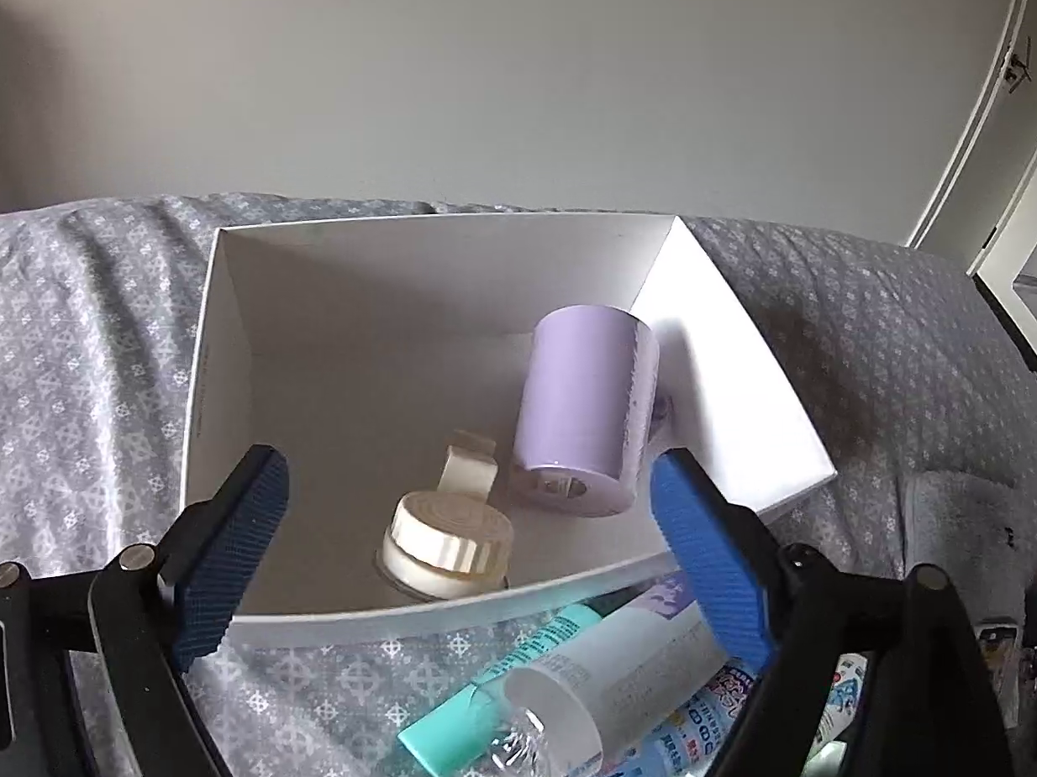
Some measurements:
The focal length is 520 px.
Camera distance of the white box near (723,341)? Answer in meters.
The white box near (723,341) has a depth from the camera of 0.282 m.
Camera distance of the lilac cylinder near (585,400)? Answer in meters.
The lilac cylinder near (585,400) has a depth from the camera of 0.271 m.
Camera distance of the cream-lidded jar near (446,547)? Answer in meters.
The cream-lidded jar near (446,547) has a depth from the camera of 0.200 m.
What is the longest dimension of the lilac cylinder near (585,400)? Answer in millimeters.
The span of the lilac cylinder near (585,400) along its longest direction is 122 mm.
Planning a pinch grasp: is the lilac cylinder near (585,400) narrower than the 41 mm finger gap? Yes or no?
no
